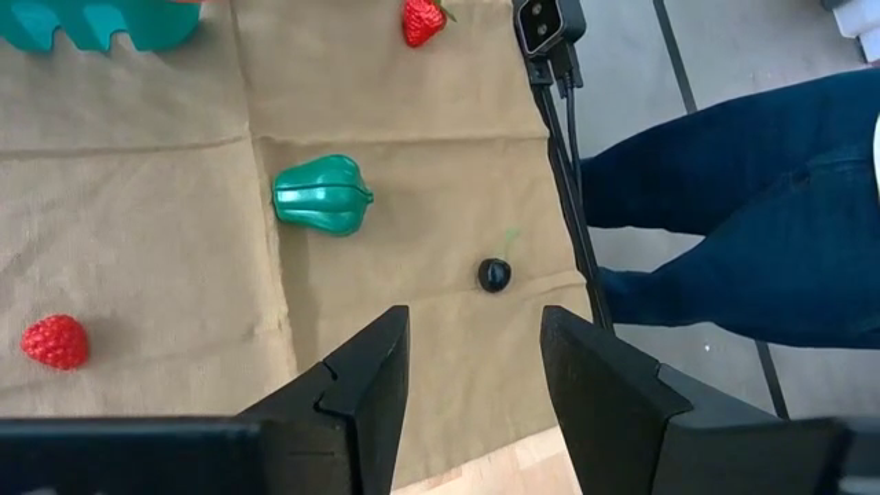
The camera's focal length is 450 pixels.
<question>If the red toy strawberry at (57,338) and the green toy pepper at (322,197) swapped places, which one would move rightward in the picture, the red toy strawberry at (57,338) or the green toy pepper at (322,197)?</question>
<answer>the red toy strawberry</answer>
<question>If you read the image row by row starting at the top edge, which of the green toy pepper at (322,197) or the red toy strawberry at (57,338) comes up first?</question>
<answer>the green toy pepper</answer>
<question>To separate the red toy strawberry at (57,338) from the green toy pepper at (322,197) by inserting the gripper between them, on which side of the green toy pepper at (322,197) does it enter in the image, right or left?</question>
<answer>left</answer>
